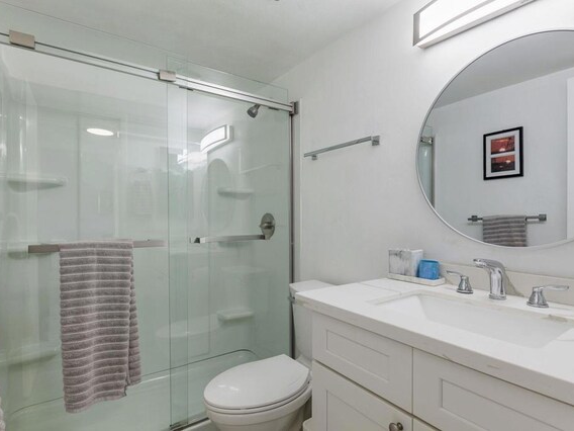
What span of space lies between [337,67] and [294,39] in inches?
11.7

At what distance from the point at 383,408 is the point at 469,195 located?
0.84 meters

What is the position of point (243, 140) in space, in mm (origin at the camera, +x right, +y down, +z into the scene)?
(-272, -469, 1973)

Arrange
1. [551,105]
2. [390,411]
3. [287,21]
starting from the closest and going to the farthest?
[390,411]
[551,105]
[287,21]

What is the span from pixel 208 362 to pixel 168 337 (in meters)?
0.30

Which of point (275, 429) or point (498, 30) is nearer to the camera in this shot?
point (498, 30)

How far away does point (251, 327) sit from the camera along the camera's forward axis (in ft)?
6.86

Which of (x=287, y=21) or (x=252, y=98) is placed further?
(x=252, y=98)

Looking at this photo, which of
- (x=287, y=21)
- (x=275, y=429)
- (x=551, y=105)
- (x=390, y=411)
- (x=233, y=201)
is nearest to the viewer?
(x=390, y=411)

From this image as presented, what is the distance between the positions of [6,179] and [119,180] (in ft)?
1.57

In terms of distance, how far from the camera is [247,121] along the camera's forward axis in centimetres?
199

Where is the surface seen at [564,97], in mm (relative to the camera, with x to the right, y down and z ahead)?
(881, -374, 973)

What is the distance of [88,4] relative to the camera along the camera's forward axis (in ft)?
5.24

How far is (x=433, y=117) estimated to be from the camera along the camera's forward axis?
1.31 metres

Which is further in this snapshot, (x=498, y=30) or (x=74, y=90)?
(x=74, y=90)

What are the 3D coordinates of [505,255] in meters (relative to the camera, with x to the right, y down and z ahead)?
(0.78, 0.14, 1.10)

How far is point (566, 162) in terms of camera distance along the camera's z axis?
969 millimetres

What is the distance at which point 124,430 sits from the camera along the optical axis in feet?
5.51

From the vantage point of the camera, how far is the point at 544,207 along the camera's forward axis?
1.02m

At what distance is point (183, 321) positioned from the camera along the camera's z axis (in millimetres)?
1813

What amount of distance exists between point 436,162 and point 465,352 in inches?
35.3

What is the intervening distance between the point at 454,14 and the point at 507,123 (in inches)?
18.6

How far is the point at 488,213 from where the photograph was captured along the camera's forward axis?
3.79ft
